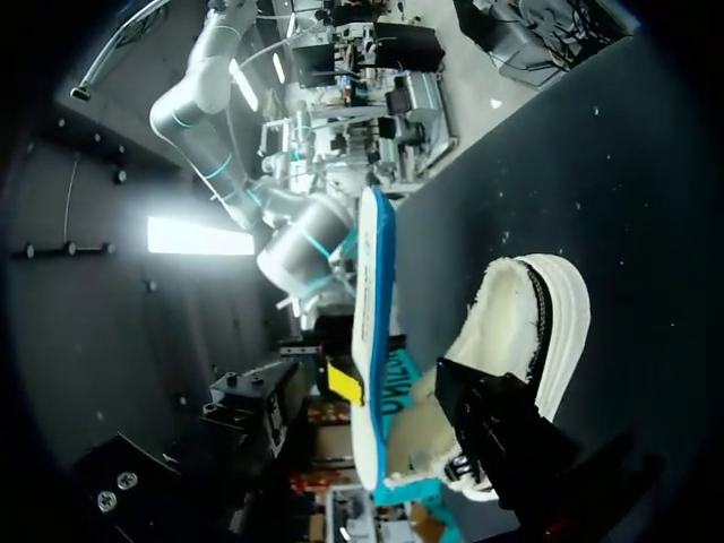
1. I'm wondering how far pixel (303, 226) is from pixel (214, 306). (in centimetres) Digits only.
346.6
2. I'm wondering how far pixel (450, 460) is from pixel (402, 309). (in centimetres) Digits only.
60.0
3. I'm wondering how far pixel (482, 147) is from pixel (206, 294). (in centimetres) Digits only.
359.0
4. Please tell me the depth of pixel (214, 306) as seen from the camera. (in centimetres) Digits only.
301.7
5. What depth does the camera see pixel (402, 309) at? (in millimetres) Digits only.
701
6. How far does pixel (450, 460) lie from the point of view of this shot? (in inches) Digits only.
4.1
